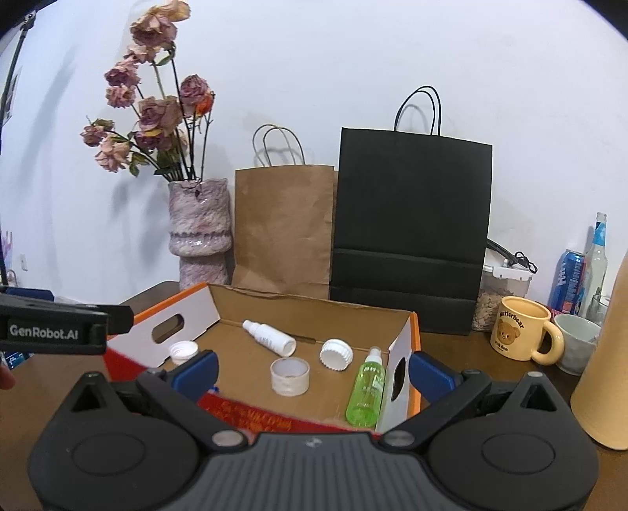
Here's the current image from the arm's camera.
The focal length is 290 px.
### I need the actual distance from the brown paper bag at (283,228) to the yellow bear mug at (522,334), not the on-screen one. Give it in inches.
17.6

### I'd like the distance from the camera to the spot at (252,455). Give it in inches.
2.0

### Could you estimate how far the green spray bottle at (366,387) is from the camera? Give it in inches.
11.3

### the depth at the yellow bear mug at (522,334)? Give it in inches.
14.1

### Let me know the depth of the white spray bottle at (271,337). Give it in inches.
15.2

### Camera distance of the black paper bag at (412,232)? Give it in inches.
17.2

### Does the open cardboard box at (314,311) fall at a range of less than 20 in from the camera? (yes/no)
Yes.

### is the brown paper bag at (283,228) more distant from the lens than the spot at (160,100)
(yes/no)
Yes.

